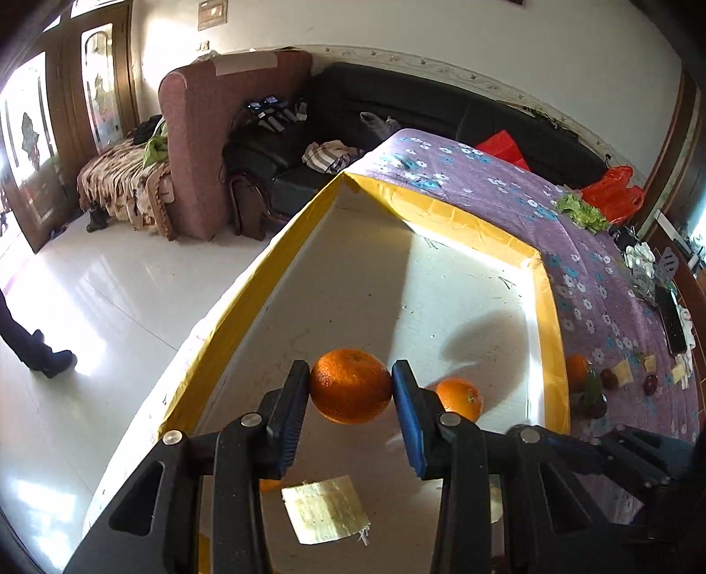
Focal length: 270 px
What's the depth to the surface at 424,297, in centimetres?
21.7 cm

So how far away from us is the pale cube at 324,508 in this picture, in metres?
0.092 m

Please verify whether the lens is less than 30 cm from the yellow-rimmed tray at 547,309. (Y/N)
Y

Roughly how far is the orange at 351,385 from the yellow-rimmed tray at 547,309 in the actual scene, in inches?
7.7 in

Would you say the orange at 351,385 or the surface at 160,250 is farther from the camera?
The surface at 160,250

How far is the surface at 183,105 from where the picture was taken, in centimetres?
66.2 cm

